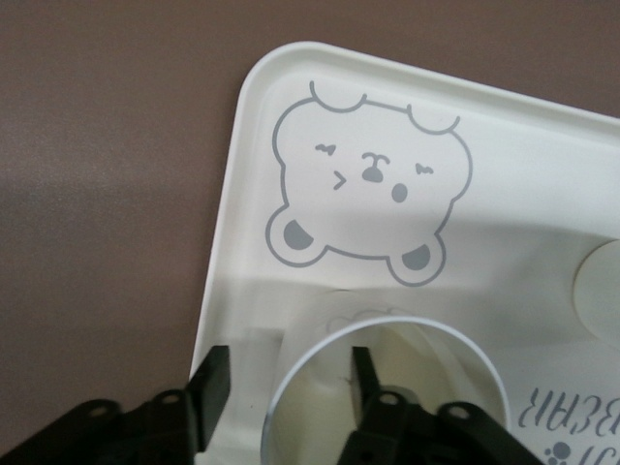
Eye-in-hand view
The tray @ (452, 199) is on the left or the right of the end effector?
Answer: right
How much reach is still needed along the approach axis to get level with the tray?
Answer: 3.7 cm
If I want the jaws centered on the tray vertically in the wrist view, how far up or down do I go?
Answer: up by 7.9 cm
